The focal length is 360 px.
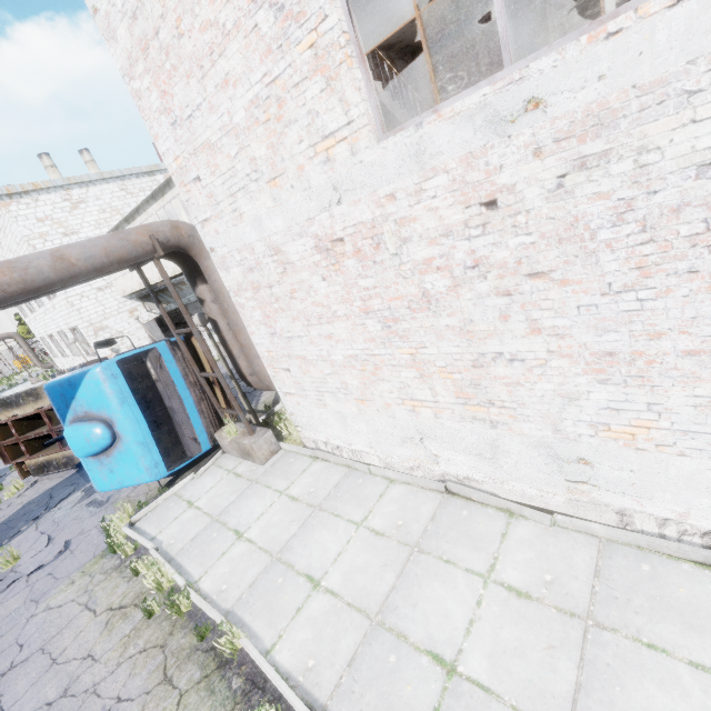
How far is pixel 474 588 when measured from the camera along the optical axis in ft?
13.5

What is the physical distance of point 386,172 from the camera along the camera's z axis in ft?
12.2

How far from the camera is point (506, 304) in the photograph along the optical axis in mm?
3662

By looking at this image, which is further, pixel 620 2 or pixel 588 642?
pixel 620 2

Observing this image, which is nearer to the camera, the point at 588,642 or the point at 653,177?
the point at 653,177

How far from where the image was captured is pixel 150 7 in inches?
176

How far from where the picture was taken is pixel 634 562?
3.80 metres

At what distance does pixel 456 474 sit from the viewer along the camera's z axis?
5441 millimetres

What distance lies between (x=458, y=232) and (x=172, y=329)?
6617 mm

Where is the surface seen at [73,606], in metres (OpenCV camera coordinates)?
(-4.83, 4.29, 6.09)

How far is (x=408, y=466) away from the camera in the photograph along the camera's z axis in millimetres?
6059

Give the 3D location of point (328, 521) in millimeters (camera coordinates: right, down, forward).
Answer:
(-445, 2717, 5816)

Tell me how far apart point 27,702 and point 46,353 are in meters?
78.5

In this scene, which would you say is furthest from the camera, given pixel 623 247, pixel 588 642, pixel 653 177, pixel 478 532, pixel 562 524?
pixel 478 532

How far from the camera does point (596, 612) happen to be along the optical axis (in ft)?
11.6

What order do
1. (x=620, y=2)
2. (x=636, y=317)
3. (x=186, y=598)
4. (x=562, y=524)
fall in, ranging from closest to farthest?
(x=636, y=317) < (x=562, y=524) < (x=186, y=598) < (x=620, y=2)

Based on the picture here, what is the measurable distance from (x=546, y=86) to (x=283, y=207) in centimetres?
322

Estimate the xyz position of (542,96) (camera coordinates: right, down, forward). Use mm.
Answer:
(1418, -1965, 2693)

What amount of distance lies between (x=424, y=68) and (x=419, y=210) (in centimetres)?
1026

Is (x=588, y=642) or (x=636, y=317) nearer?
(x=636, y=317)

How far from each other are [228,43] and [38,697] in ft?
28.5

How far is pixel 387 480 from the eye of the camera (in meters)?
6.20

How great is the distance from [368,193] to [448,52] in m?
9.76
